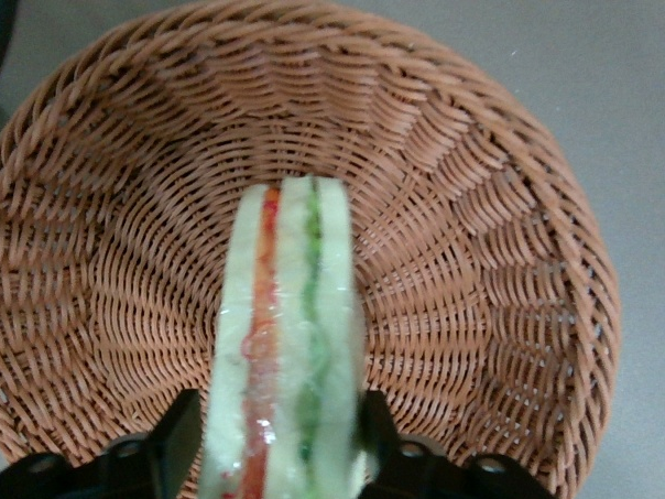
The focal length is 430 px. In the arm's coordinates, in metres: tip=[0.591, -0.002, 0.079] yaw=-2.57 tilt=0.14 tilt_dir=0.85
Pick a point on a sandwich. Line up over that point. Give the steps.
Sandwich: pixel (282, 448)
Spot straight below the gripper: (284, 406)
Gap right in the picture ~ 0.006 m
Gap up in the picture ~ 0.003 m
Picture right, in the arm's axes = (cos(yaw), sin(yaw)) = (cos(-2.57), sin(-2.57)) = (-0.841, -0.541)
Picture up, in the arm's axes = (-sin(yaw), cos(yaw)) = (0.541, -0.841)
Move = gap right * picture right + gap up * picture up = 0.006 * (-0.841, -0.541) + 0.003 * (0.541, -0.841) = (-0.003, -0.006) m
New position = tip + move = (0.591, -0.002) + (-0.003, -0.006) = (0.588, -0.008) m
Length of the move = sqrt((-0.003)**2 + (-0.006)**2) = 0.007 m
Lined up before the move (within 0.02 m)? 0.007 < 0.02, so yes
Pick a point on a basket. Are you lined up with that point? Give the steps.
Basket: pixel (116, 175)
Spot straight below the gripper: (284, 406)
Gap right in the picture ~ -0.096 m
Gap up in the picture ~ 0.089 m
Picture right, in the arm's axes = (cos(yaw), sin(yaw)) = (cos(-2.57), sin(-2.57)) = (-0.841, -0.541)
Picture up, in the arm's axes = (-sin(yaw), cos(yaw)) = (0.541, -0.841)
Move = gap right * picture right + gap up * picture up = -0.096 * (-0.841, -0.541) + 0.089 * (0.541, -0.841) = (0.129, -0.023) m
New position = tip + move = (0.591, -0.002) + (0.129, -0.023) = (0.720, -0.025) m
Length of the move = sqrt(0.129**2 + (-0.023)**2) = 0.131 m
Lined up (within 0.02 m)? 0.131 >= 0.02, so no
